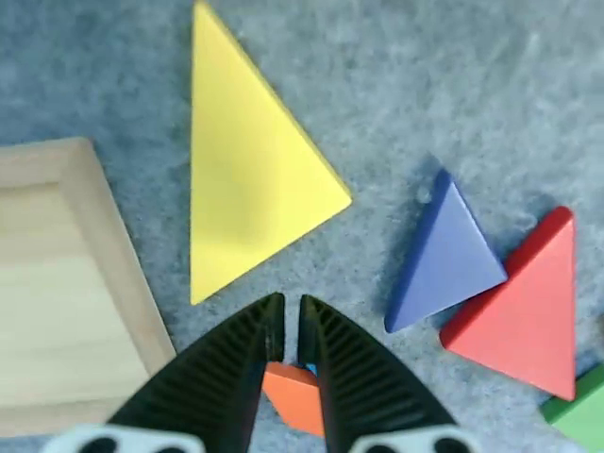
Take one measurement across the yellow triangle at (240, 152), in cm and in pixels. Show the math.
Real size ≈ 3.7 cm
Edges: (192, 152), (319, 152)
Size in pixels = 319 − 192 = 127 px
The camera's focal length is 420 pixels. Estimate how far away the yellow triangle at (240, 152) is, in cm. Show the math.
Depth = focal length × real size ÷ size in pixels = 420 × 3.7 ÷ 127 = 12.2 cm
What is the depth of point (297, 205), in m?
0.130
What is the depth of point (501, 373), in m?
0.183
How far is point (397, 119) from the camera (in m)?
0.127
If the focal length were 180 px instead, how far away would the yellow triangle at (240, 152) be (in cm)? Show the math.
Depth = focal length × real size ÷ size in pixels = 180 × 3.7 ÷ 127 = 5.2 cm
